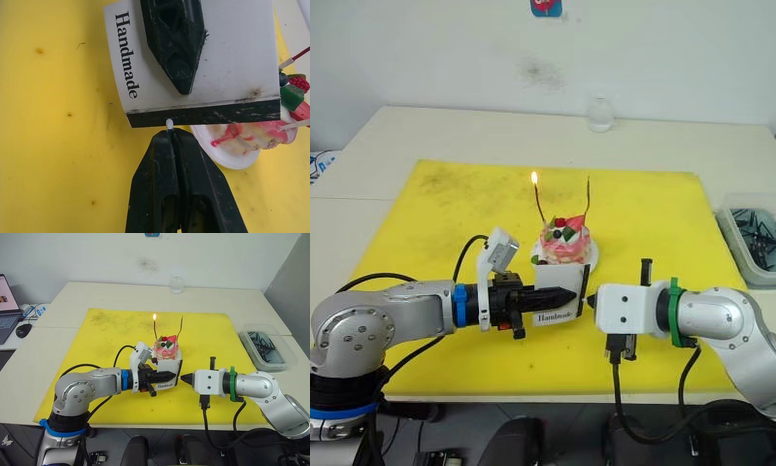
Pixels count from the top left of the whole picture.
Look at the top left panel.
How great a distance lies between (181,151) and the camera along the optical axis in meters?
0.07

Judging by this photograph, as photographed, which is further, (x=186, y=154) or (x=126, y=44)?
(x=126, y=44)

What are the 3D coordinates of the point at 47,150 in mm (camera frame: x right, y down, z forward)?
(-73, 24, 130)

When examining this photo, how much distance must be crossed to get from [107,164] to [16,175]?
57mm

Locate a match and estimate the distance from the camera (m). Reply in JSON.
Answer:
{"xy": [170, 124], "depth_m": 0.105}

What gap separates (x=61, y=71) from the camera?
15.1 cm

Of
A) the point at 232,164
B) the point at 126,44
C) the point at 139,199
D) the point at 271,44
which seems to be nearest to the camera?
the point at 139,199

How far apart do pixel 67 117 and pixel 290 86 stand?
17.9 centimetres

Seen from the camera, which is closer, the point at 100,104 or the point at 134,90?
the point at 134,90

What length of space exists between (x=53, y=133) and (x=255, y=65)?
0.435 ft

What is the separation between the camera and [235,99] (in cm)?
9.0

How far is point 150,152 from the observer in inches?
2.98

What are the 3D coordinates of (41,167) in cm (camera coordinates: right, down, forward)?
(-7.4, 3.5, 12.5)

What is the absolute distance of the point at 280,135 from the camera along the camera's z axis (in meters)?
0.16

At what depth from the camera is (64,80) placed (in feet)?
0.49

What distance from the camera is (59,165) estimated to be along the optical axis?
130 mm

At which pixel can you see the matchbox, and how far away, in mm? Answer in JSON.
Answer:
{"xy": [232, 63], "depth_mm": 88}

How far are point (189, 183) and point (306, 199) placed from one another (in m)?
0.31

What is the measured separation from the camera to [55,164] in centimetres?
12.9
